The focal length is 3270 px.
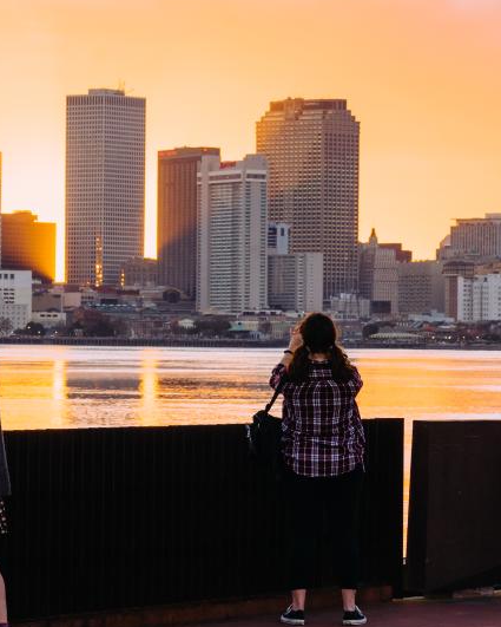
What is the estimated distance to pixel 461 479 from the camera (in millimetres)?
19114

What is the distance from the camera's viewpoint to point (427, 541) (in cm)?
1886

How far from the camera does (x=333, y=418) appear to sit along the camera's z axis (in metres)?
16.8

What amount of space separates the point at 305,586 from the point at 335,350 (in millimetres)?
1275

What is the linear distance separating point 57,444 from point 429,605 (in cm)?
318

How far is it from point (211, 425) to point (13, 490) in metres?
2.00

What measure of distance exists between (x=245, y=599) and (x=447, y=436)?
6.66ft

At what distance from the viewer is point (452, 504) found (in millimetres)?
19035

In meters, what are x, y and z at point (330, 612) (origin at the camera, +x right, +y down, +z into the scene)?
(0.44, 1.63, 17.89)

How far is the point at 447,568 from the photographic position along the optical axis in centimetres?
1899

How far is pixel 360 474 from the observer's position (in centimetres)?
1697

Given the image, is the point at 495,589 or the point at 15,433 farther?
the point at 495,589

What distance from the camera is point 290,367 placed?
16.8 m

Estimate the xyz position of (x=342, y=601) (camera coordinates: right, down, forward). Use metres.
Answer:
(0.51, 1.59, 18.05)

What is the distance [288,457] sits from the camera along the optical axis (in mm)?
16969

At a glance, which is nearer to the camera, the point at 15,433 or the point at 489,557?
the point at 15,433

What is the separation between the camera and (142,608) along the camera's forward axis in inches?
655

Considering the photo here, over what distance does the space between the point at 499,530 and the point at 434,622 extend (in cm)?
242

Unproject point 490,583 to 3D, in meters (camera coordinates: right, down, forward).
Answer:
(1.43, 1.60, 19.39)

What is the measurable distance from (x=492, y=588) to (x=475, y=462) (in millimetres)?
774
